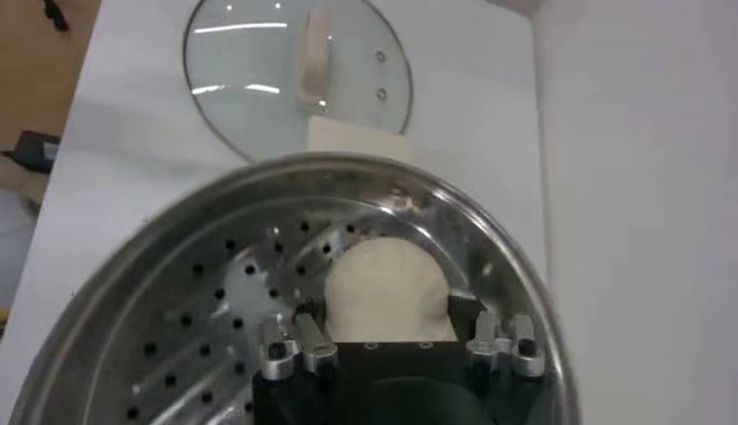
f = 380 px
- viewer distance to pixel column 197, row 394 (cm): 25.1
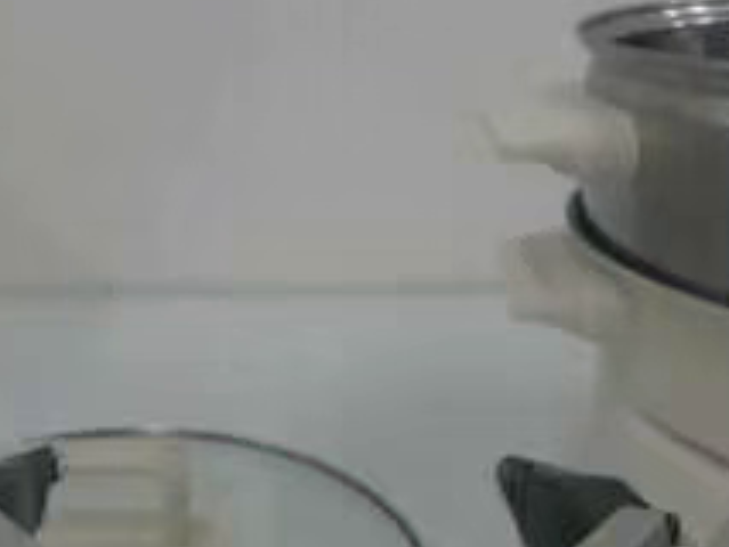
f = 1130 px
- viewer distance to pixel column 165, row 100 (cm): 76.5
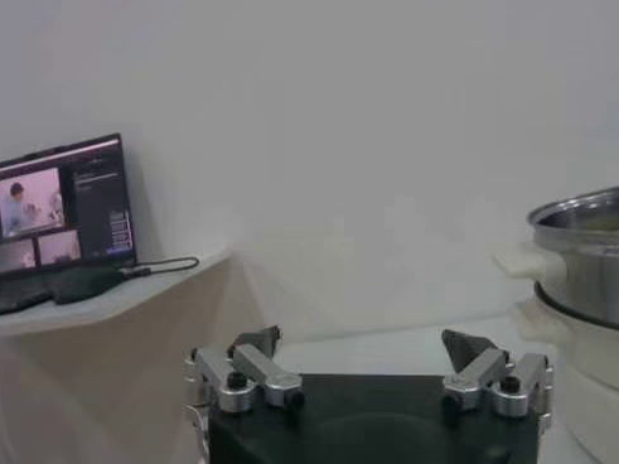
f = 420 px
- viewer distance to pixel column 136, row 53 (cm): 84.6
